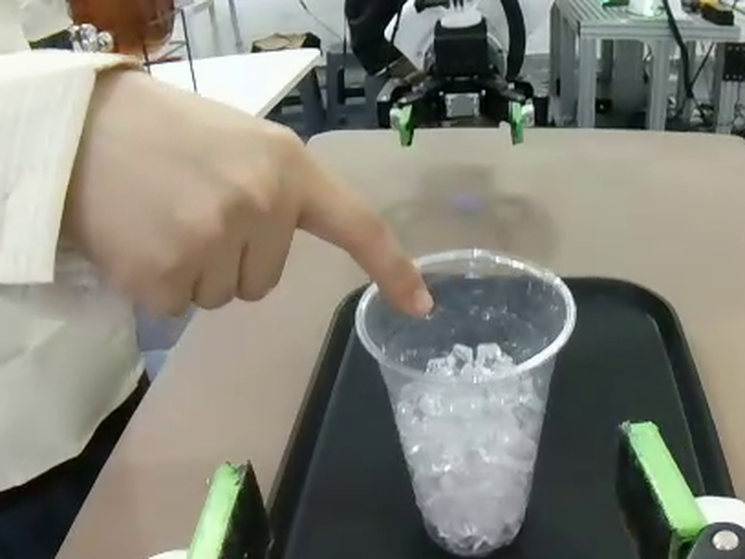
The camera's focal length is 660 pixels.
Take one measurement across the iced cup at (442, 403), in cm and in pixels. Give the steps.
Physical size ≈ 13.1 cm
Edges: (417, 502), (483, 251)
Apparent size = √((483 − 417)² + (502 − 251)²) = 260 px
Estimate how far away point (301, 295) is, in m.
0.56
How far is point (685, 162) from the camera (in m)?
0.77
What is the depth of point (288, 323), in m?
0.53
